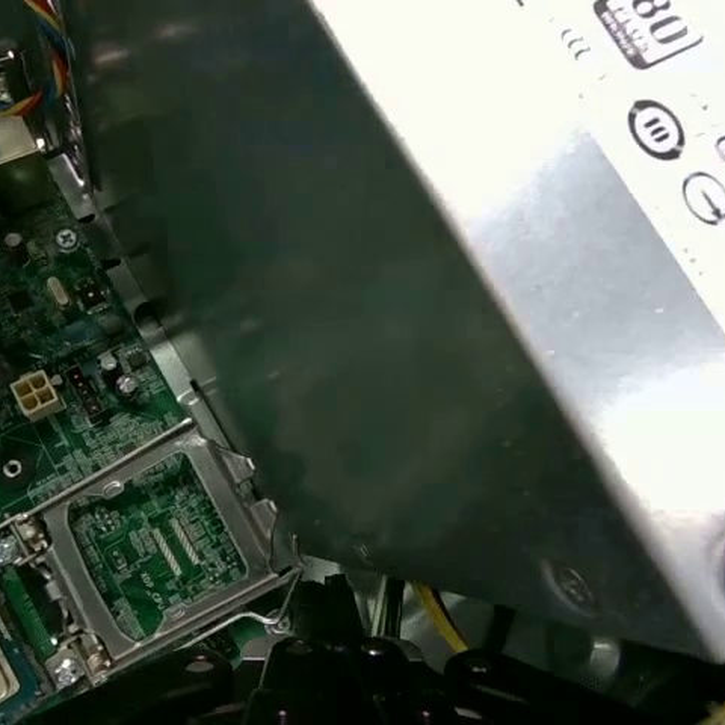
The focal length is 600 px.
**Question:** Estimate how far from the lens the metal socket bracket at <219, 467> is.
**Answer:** That's 181 mm.

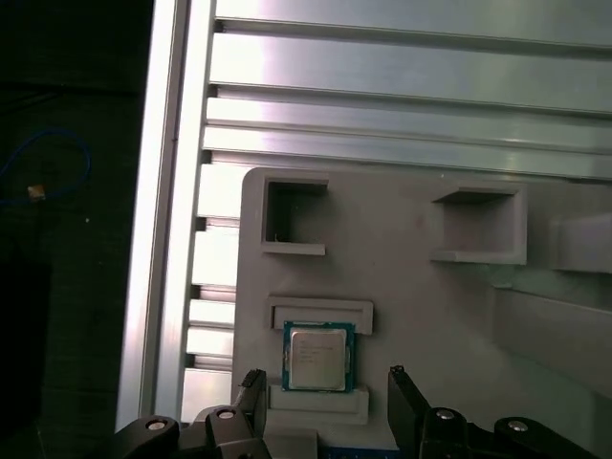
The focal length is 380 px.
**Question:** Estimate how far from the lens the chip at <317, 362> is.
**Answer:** That's 198 mm.

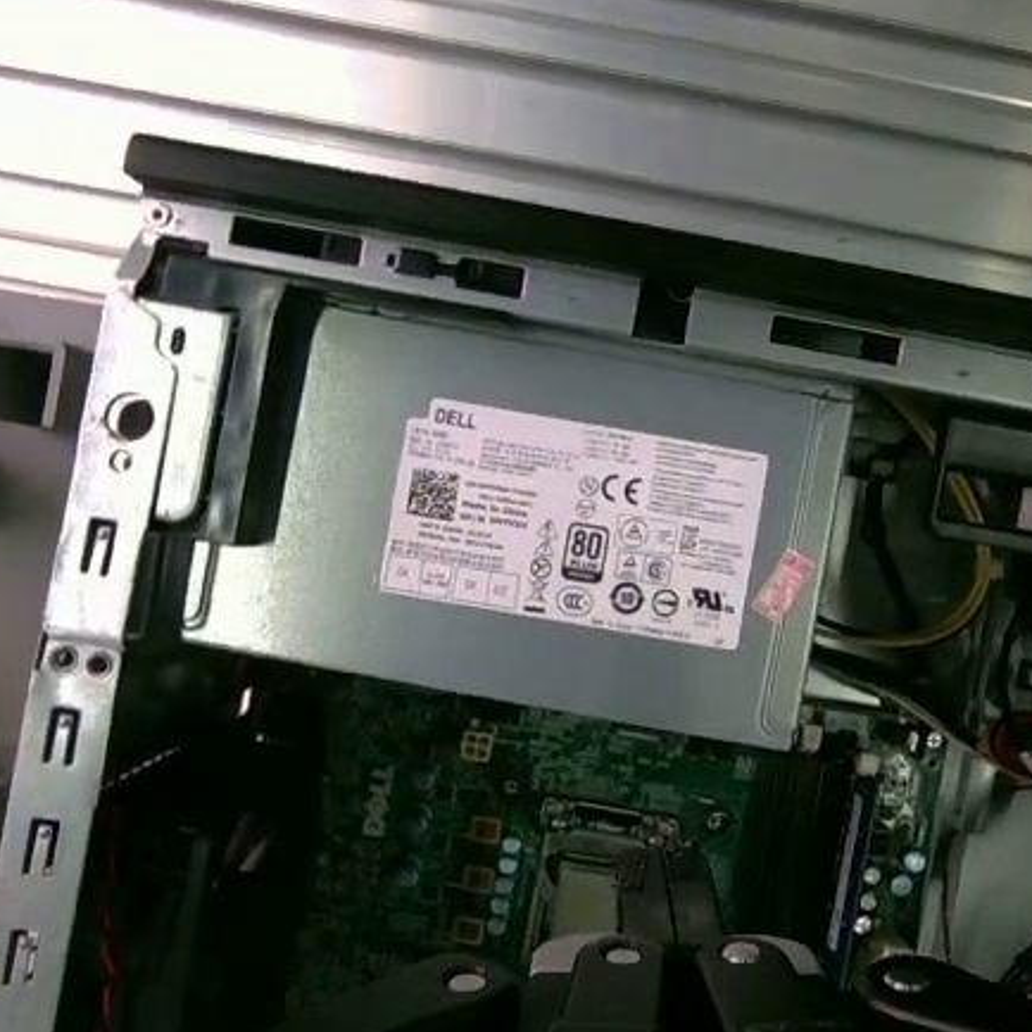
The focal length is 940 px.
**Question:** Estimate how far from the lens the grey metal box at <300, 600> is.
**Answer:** That's 200 mm.

